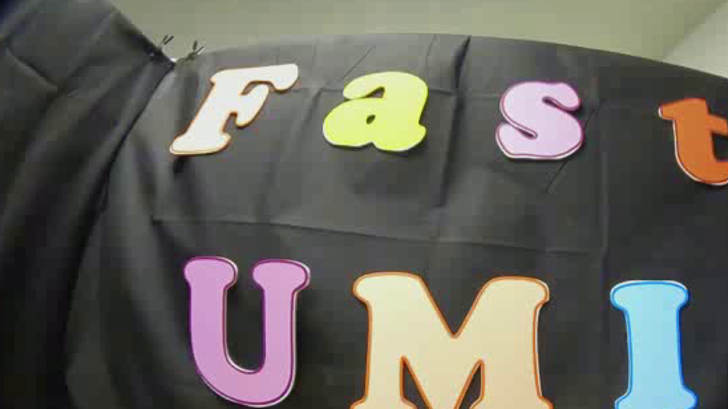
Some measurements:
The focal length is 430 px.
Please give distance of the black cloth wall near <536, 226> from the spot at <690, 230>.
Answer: about 322mm
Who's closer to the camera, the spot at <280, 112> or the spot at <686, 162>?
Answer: the spot at <686, 162>
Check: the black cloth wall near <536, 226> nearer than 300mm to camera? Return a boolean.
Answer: false
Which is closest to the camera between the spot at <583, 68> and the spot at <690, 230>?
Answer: the spot at <690, 230>
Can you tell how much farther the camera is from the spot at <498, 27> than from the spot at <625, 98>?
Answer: about 1282mm
